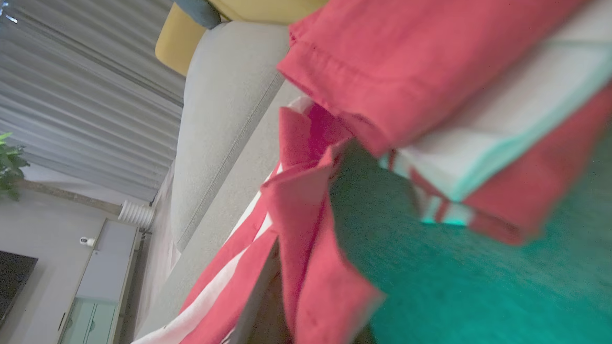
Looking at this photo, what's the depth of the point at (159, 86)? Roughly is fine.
3.2m
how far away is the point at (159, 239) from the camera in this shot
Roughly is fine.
2.5m
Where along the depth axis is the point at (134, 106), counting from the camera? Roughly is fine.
3.2m
